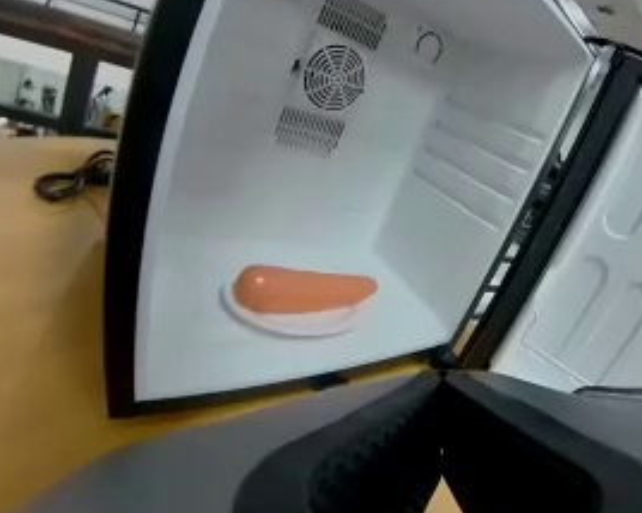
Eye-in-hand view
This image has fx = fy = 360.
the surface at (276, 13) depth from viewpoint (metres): 0.34
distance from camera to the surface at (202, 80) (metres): 0.36
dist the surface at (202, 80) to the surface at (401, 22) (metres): 0.25
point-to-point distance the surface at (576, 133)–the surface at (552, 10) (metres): 0.15
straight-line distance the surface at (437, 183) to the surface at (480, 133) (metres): 0.10
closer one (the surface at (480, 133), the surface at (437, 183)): surface at (480, 133)
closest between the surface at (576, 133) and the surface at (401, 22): surface at (576, 133)
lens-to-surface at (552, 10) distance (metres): 0.23
